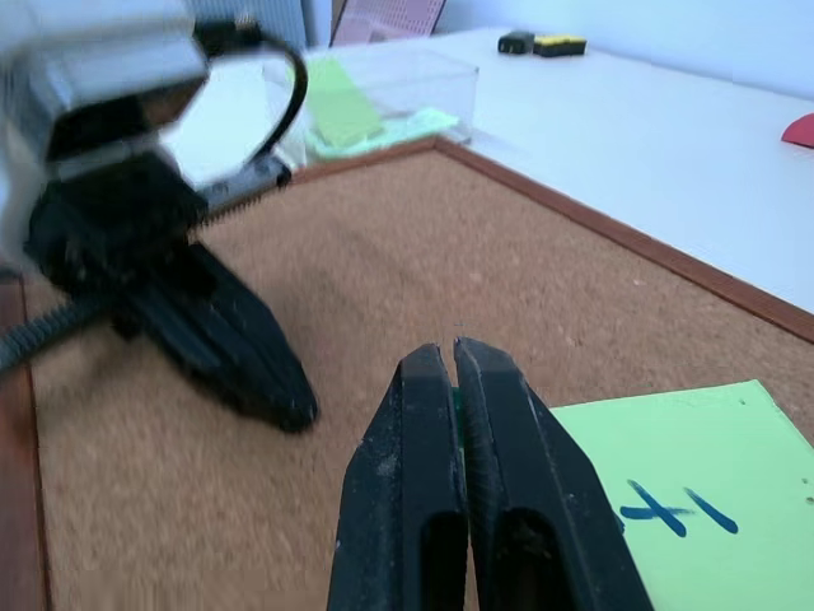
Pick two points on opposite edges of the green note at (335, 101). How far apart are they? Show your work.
True size ≈ 3.5 cm
Edges: (313, 117), (357, 87)
Apparent size = √((357 - 313)² + (117 - 87)²) = 53 px
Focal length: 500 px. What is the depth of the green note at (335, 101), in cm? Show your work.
Distance from the camera = focal length × true size / apparent size = 500 × 3.5 / 53 = 33.0 cm
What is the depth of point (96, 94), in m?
0.112
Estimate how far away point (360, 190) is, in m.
0.302
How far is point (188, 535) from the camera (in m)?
0.132
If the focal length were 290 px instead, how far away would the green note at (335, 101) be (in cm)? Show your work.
Distance from the camera = focal length × true size / apparent size = 290 × 3.5 / 53 = 19.2 cm
